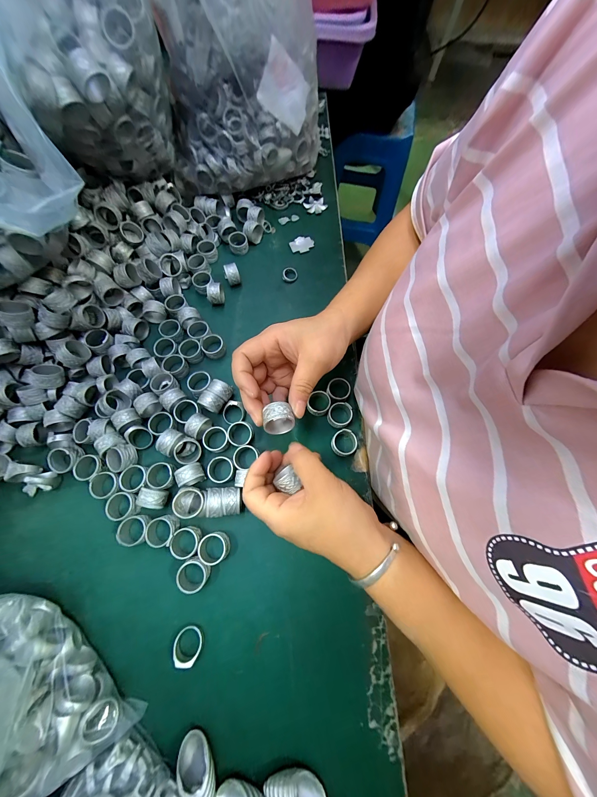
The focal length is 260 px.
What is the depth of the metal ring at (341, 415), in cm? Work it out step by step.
Endpoints: (339, 402), (339, 429)
True size ≈ 3.2 cm
Size in the image = 429 - 402 = 27 px
Distance = focal length * true size / size in the image = 260 * 3.2 / 27 = 30.8 cm
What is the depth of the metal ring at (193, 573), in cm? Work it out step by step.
Endpoints: (202, 561), (181, 592)
True size ≈ 3.6 cm
Size in the image = sqrt((202 - 181)^2 + (592 - 561)^2) = 37 px
Distance = focal length * true size / size in the image = 260 * 3.6 / 37 = 25.3 cm
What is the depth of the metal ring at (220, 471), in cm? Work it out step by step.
Endpoints: (220, 455), (220, 484)
True size ≈ 3.2 cm
Size in the image = 484 - 455 = 29 px
Distance = focal length * true size / size in the image = 260 * 3.2 / 29 = 28.7 cm
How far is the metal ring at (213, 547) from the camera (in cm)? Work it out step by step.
Endpoints: (213, 532), (213, 566)
True size ≈ 3.4 cm
Size in the image = 566 - 532 = 34 px
Distance = focal length * true size / size in the image = 260 * 3.4 / 34 = 26.0 cm
